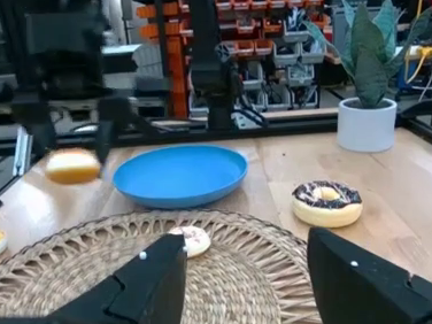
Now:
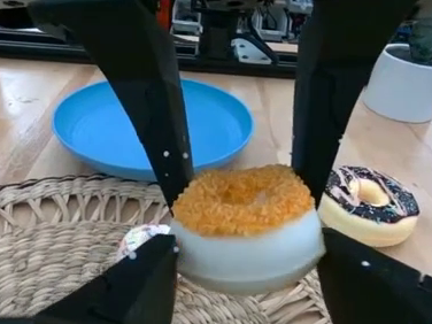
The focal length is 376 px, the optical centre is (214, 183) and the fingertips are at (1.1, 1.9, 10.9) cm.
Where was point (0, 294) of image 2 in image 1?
[98, 271]
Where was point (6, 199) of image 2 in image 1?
[90, 228]
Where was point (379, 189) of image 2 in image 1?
[334, 191]
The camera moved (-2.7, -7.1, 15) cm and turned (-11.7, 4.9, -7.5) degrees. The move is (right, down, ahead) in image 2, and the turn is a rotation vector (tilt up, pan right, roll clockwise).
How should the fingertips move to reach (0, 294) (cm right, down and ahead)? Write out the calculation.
In image 1: (98, 271)
Lens distortion: small
With the camera's turn undone = (98, 271) rotated by (11.7, -4.9, 7.5) degrees = (59, 176)
Disparity in y = 176 - 294 = -118 px
Pixels from centre = 176 - 183 = -7 px
Depth = (focal length * move down - pixels from centre * move ahead) / disparity = (376 * (-7.1) - (-7) * 15) / (-118) = (-2669.6 - (-105)) / (-118) = -2564.6 / (-118) = 21.7 cm
Right of the camera: about -12.5 cm
Down from the camera: about 6.5 cm
Offset = (right, down, depth) - fingertips = (-12.5, 6.5, 21.7) - (1.1, 1.9, 10.9) = (-13.6, 4.6, 10.8) cm
Is that point where the fingertips would close? no
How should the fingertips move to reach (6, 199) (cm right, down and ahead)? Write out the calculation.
In image 1: (90, 228)
Lens distortion: small
With the camera's turn undone = (90, 228) rotated by (11.7, -4.9, 7.5) degrees = (53, 132)
Disparity in y = 132 - 199 = -67 px
Pixels from centre = 132 - 183 = -51 px
Depth = (focal length * move down - pixels from centre * move ahead) / disparity = (376 * (-7.1) - (-51) * 15) / (-67) = (-2669.6 - (-765)) / (-67) = -1904.6 / (-67) = 28.4 cm
Right of the camera: about -15.9 cm
Down from the camera: about 1.2 cm
Offset = (right, down, depth) - fingertips = (-15.9, 1.2, 28.4) - (1.1, 1.9, 10.9) = (-17.0, -0.7, 17.5) cm
Is that point where the fingertips would close? no
